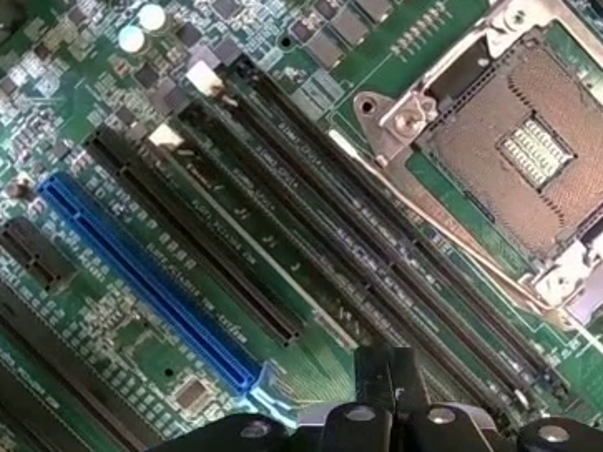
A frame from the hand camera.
Tell me the distance between the open processor socket at (529, 150) and pixel (311, 311). Measure in centimetres. 8.6 cm
Checking: how far is pixel (216, 206) from pixel (236, 17) in centimetres? 6.0 cm
How far apart are pixel (417, 158) and pixel (304, 228) in real space, point to point in centimetres? 4.2 cm
What's the distance between pixel (314, 383) and pixel (480, 17) in centimetres? 12.8 cm
From this vantage point, how far off is the open processor socket at (529, 150) in centimetres? 20.2 cm
